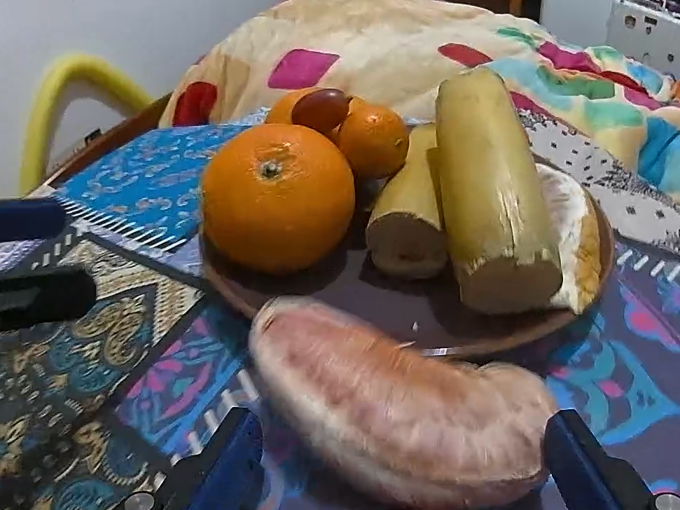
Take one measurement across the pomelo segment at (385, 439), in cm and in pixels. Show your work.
Actual span ≈ 4.2 cm
Opposite edges: (368, 494), (414, 351)
Span in pixels = √((414 - 368)² + (494 - 351)²) = 150 px
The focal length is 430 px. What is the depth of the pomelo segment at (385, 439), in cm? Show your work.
Distance = focal length · actual span / span in pixels = 430 · 4.2 / 150 = 12.0 cm
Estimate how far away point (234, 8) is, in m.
1.356
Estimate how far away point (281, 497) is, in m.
0.119
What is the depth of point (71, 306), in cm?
11.0
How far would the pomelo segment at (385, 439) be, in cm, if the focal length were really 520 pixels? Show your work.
Distance = focal length · actual span / span in pixels = 520 · 4.2 / 150 = 14.6 cm
